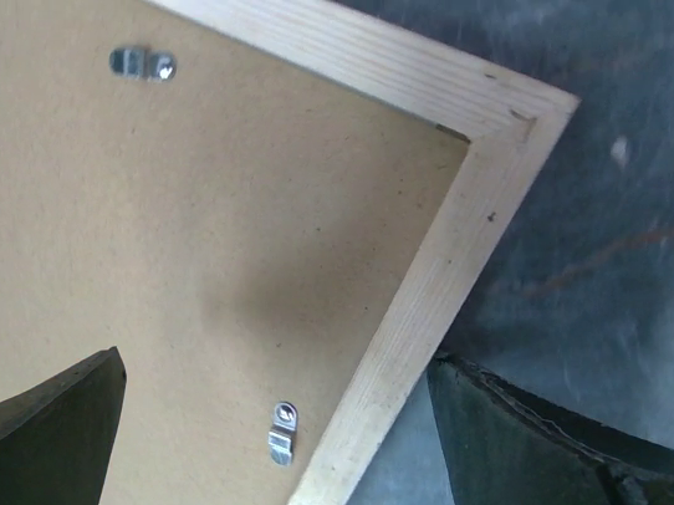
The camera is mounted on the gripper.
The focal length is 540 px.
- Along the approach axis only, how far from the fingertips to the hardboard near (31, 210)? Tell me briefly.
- About 7.4 centimeters, forward only.
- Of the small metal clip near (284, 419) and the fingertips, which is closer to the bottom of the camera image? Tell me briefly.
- The small metal clip near (284, 419) is nearer the bottom of the camera image than the fingertips.
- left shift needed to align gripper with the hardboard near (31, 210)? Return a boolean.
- true
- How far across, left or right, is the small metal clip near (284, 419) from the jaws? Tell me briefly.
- My estimate is 0.3 centimeters right.
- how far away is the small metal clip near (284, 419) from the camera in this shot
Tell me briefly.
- Close to 17.8 centimeters.
